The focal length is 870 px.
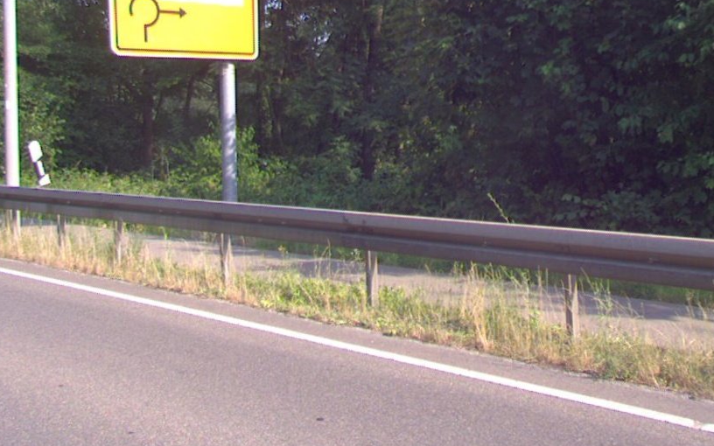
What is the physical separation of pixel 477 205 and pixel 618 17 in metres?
2.97

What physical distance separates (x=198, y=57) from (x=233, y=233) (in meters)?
4.89

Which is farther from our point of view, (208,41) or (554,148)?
(208,41)

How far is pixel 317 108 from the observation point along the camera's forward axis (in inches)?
875

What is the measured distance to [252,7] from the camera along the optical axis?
13.0 metres

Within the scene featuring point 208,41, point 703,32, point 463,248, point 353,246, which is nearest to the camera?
point 463,248

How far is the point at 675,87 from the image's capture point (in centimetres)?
1032

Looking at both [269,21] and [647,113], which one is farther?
[269,21]

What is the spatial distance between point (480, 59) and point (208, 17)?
4.00m

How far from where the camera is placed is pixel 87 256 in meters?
10.1

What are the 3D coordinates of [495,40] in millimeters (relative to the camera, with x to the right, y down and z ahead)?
(1620, -2060, 9947)

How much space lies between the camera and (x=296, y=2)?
89.6 feet

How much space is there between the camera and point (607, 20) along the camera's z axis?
9.33 metres

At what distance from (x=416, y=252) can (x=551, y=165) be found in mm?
4550

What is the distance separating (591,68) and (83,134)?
946 inches

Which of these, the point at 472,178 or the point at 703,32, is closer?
the point at 703,32

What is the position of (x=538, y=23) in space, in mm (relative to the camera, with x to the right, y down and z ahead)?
(2067, -2205, 9689)

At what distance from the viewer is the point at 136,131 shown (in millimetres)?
33401

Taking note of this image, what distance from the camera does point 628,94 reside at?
10554 mm

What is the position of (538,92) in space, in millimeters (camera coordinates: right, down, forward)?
(2263, -1574, 10663)

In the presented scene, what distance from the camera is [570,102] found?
10.5 metres

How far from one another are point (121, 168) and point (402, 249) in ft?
102

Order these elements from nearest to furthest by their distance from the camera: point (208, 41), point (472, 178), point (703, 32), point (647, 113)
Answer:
1. point (703, 32)
2. point (647, 113)
3. point (472, 178)
4. point (208, 41)
